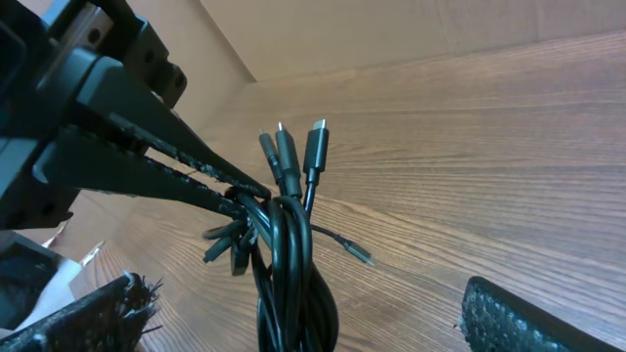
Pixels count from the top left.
Is the black plug near column 288, row 153 still farther away than 9.8 cm along the line the tool tip is pointing? Yes or no? Answer: No
How much should the claw move across and up or down to aim at the black plug near column 288, row 153? [cm] Answer in a sentence. Answer: Correction is 1.1 cm left and 1.9 cm up.
